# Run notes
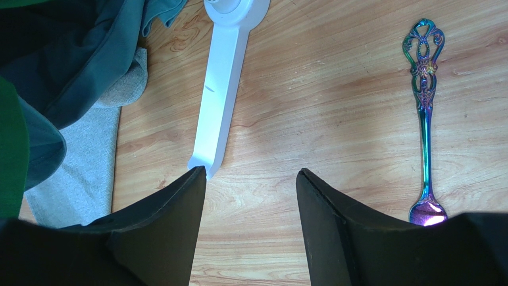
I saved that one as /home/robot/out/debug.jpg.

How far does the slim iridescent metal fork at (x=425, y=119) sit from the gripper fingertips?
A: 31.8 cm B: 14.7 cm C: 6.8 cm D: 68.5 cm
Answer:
B
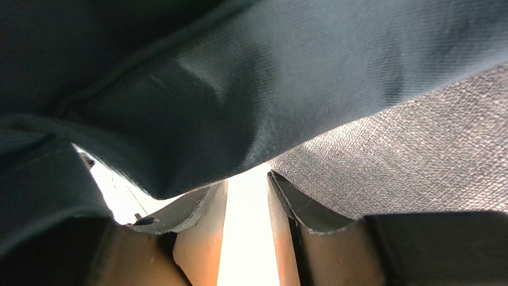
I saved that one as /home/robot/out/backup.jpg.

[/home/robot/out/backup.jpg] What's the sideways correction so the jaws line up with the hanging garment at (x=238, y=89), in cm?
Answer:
0.3 cm left
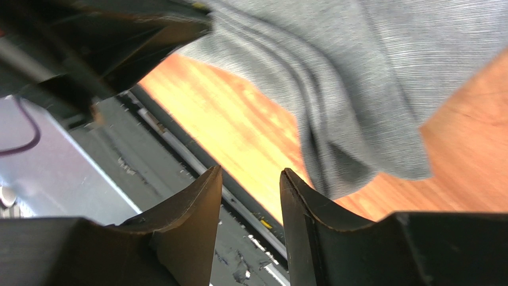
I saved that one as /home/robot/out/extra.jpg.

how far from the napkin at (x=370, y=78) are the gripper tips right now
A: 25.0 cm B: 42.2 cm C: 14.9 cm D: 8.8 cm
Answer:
D
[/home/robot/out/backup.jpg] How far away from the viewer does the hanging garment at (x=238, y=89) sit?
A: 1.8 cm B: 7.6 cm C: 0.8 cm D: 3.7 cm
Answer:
B
